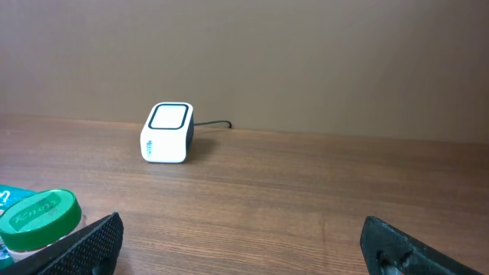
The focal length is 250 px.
<question>The gripper needs to line up with the boxy white scanner @ column 166, row 134; what side-to-side move does that take?</question>
<answer>Left 5.8 in.</answer>
<question>What distance is the green lid @ column 43, row 217 from the robot's fingertips?</question>
<answer>Approximately 9.8 in.</answer>
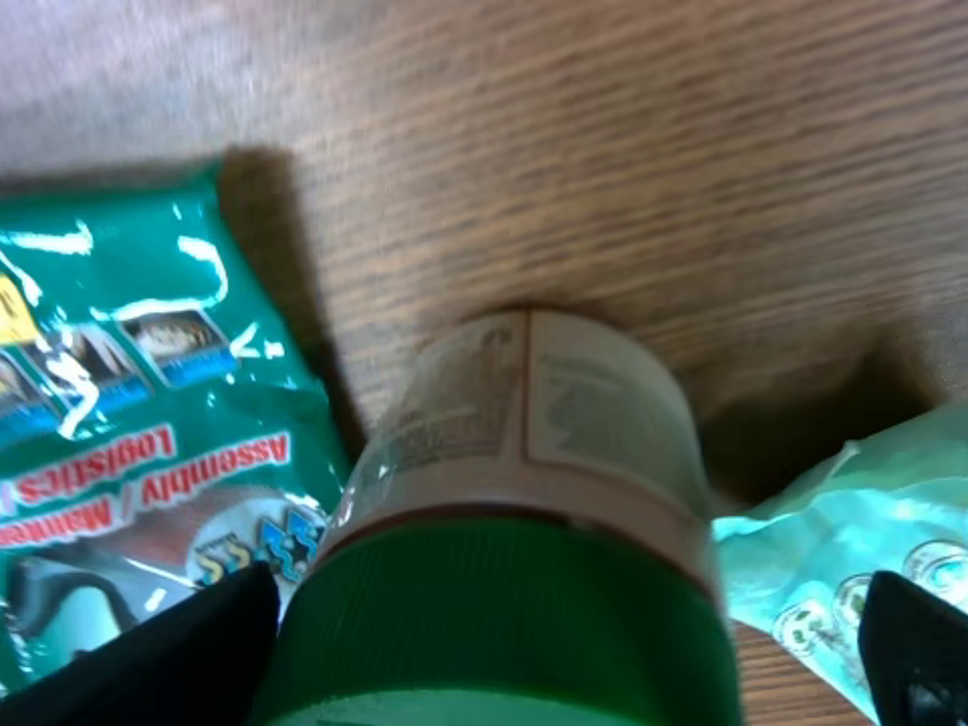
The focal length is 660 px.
<question>The gripper needs to line up with the packet @ column 138, row 462; what side-to-side move does that take?</question>
<answer>Left 3.6 in.</answer>
<question>What distance is the green-lidded jar @ column 505, row 603 from the robot's fingertips?</question>
<answer>Approximately 1.1 in.</answer>
